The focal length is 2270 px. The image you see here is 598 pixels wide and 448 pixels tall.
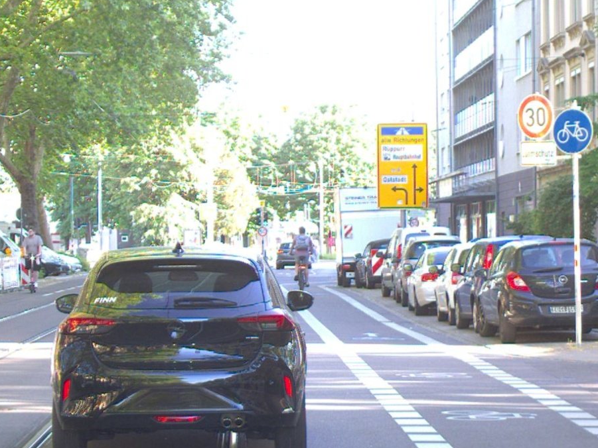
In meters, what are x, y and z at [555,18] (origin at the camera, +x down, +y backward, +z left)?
(-7.11, -79.55, -8.94)

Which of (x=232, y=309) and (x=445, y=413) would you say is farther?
(x=445, y=413)

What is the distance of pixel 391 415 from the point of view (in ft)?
62.5

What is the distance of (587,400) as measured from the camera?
20.6m

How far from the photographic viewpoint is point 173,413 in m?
14.0

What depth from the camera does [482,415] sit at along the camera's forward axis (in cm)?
1897

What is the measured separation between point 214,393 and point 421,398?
6.83m

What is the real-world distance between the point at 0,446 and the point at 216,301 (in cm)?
277

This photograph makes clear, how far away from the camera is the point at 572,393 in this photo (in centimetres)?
2135

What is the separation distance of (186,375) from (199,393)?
0.17 m

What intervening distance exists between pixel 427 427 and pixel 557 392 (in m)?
3.90

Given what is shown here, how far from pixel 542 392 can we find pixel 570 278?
35.0ft

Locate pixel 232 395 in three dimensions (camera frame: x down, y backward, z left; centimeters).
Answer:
(107, -1421, 41)

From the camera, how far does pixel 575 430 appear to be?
1772 centimetres

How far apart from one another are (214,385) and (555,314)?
59.6ft

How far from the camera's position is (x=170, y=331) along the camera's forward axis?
14.4 m

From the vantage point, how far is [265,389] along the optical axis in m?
14.3

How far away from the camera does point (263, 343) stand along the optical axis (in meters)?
14.4

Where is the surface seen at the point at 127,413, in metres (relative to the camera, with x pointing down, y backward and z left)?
(1.18, -14.16, 1.07)
